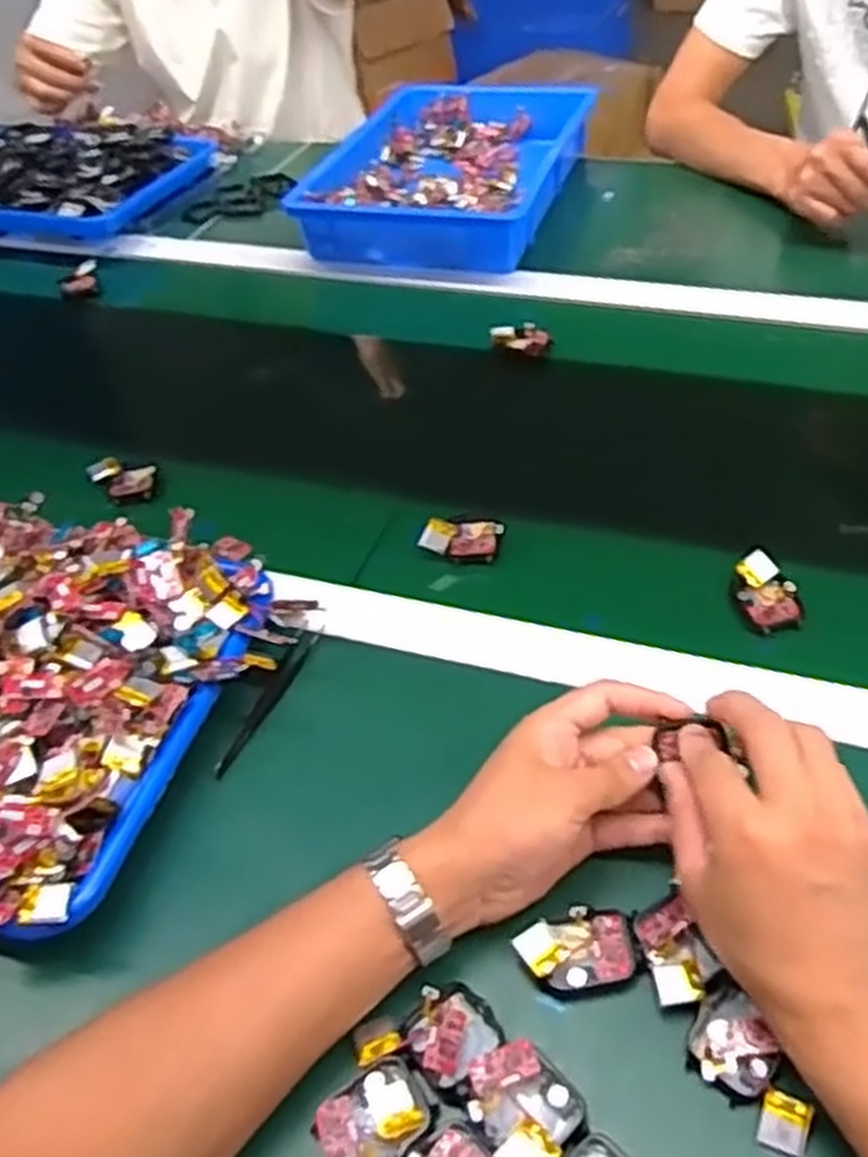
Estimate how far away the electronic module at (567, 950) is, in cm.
44.4
